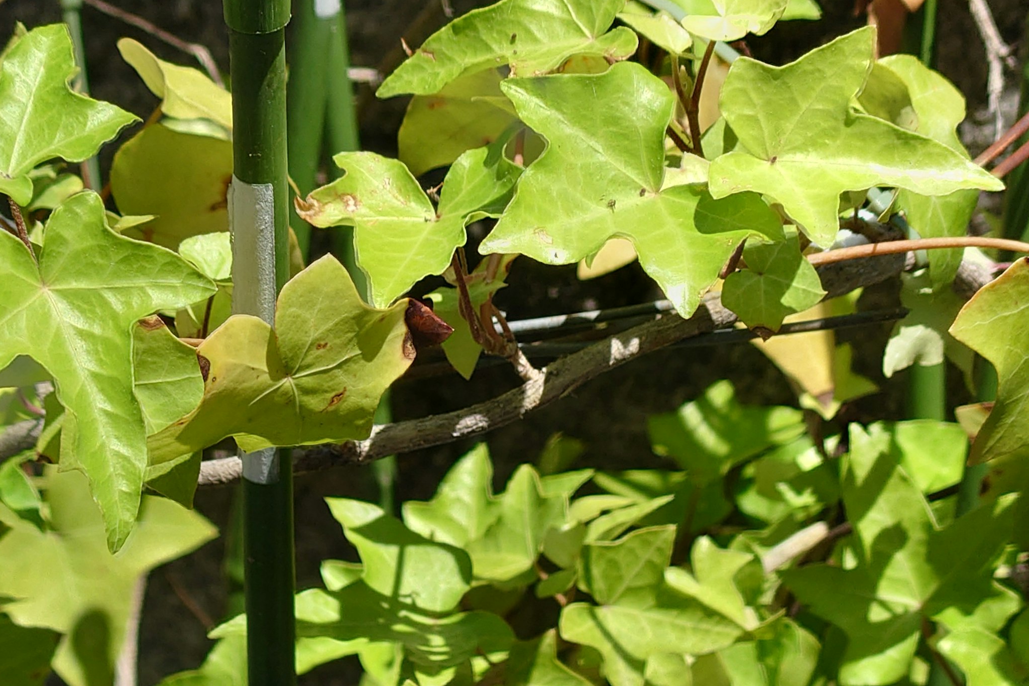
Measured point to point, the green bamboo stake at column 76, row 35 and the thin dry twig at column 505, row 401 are 231 mm apart.
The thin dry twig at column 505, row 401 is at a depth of 384 mm.
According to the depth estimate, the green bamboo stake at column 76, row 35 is 552 mm from the camera.
